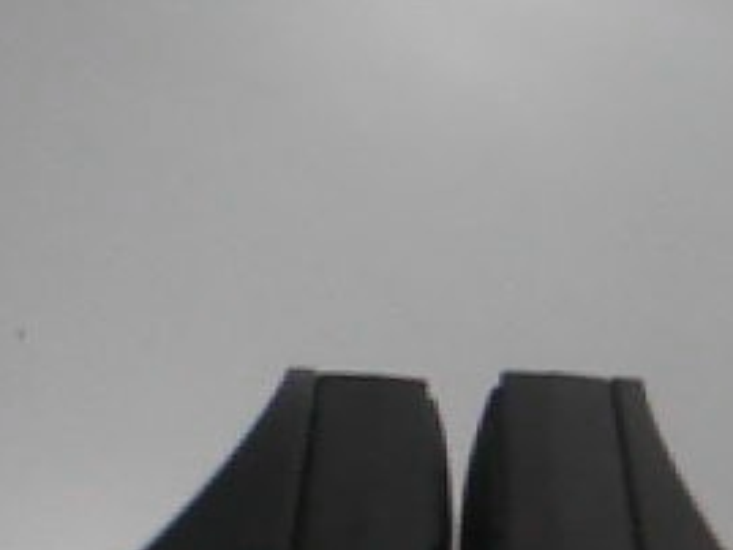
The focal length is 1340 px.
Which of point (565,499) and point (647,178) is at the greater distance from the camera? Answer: That would be point (647,178).
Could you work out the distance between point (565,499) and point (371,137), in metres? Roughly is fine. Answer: Straight line: 1.2 meters.
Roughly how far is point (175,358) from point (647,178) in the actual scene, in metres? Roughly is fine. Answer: Roughly 0.5 meters in a straight line.
